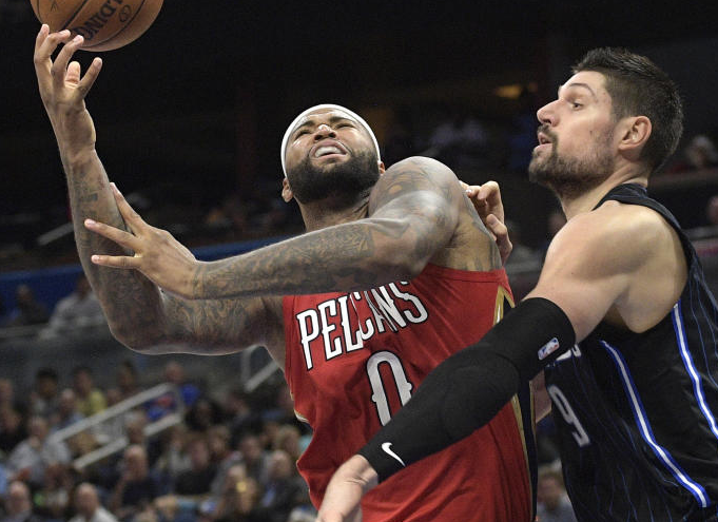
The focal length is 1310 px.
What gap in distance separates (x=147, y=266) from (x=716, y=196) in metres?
11.8

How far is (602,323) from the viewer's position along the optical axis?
3123 millimetres

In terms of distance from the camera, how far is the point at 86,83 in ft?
12.6

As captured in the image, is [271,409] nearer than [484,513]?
No

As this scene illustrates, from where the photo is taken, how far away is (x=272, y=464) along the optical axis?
1125 centimetres

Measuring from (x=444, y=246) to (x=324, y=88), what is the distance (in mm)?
18759

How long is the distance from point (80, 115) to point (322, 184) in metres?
0.74

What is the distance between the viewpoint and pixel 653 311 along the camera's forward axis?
3059 mm

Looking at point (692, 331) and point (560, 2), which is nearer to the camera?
point (692, 331)

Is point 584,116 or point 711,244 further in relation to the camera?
point 711,244

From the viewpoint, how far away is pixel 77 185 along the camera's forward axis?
388 centimetres

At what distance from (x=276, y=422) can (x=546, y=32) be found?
916 cm

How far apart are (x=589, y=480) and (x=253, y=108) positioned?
1913 cm

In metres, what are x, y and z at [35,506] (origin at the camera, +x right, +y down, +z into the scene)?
(-3.21, 2.44, 13.15)

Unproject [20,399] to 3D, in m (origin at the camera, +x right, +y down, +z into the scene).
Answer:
(-4.21, 1.72, 16.47)

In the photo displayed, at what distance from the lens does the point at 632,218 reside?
9.97 feet

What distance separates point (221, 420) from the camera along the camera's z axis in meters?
13.5

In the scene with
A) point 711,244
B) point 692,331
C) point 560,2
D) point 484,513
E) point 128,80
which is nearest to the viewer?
point 692,331

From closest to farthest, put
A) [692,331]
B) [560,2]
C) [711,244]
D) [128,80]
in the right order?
[692,331], [711,244], [560,2], [128,80]

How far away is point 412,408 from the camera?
280cm

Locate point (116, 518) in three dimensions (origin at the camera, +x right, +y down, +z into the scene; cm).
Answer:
(-231, 245, 1260)

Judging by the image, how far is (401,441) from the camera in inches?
108

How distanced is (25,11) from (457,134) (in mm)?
6507
